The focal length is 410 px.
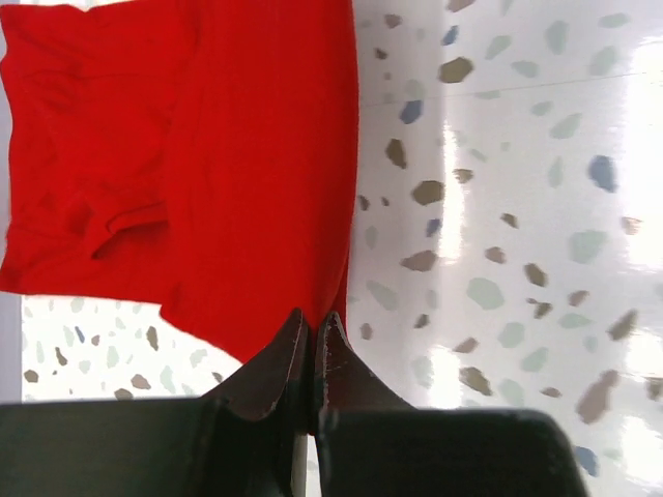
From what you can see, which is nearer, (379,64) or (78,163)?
(379,64)

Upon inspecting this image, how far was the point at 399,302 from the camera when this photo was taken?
0.244 metres

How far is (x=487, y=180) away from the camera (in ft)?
0.736

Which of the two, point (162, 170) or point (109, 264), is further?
point (109, 264)

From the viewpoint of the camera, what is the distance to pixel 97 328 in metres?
0.341

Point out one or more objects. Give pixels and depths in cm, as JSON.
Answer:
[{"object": "red cloth", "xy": [249, 176], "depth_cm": 26.3}]

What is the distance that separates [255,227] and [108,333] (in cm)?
17.8

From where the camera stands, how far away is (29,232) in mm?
360

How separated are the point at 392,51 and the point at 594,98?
115 millimetres

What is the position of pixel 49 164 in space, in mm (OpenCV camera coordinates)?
(-253, -77, 350)

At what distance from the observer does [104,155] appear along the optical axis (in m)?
0.314

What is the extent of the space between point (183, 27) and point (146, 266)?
0.180 metres

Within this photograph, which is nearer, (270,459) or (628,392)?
(270,459)

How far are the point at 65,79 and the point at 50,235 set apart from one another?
13.3 centimetres

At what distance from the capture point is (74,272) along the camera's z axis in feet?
1.109

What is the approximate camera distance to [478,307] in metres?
0.227

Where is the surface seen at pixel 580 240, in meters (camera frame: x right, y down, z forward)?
(0.126, -0.006, 0.208)

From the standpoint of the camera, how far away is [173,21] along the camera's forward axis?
297 millimetres
